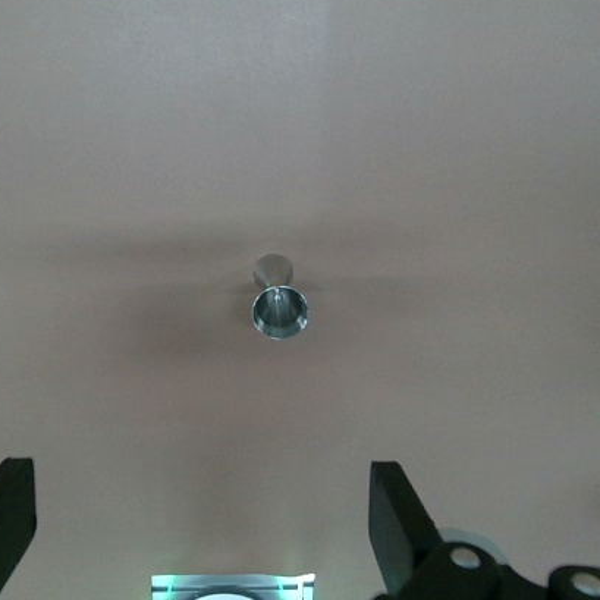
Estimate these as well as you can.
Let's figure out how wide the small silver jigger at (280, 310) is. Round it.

4 centimeters

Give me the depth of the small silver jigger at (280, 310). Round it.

51 centimeters

